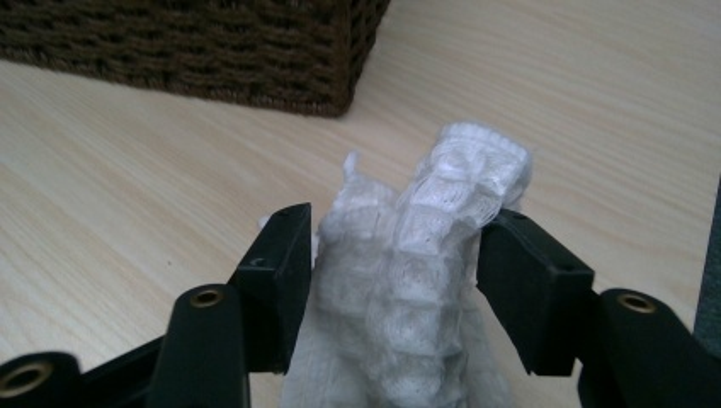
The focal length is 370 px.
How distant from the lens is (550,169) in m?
0.209

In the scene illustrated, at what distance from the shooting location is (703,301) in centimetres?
17.4

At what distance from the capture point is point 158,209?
0.585ft

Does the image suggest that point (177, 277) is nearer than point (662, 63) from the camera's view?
Yes

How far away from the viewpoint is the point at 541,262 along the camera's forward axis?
0.228ft

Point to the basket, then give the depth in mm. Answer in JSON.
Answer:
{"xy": [257, 51], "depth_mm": 184}

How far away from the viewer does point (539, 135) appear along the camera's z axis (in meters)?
0.223

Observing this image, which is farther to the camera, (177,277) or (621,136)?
(621,136)

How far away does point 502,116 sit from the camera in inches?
8.98

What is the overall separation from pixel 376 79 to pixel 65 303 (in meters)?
0.199

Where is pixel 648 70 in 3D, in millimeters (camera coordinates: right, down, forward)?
(207, -96, 263)

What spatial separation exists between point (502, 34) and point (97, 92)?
0.272 metres

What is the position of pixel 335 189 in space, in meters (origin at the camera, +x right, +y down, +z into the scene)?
(-0.012, -0.007, 0.191)

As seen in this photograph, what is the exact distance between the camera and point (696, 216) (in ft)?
0.654

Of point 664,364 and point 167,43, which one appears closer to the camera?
point 664,364

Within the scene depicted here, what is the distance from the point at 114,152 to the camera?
0.194m

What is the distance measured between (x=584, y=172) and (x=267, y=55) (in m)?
0.185

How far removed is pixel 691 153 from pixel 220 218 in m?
0.276

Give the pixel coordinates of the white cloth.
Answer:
(417, 281)
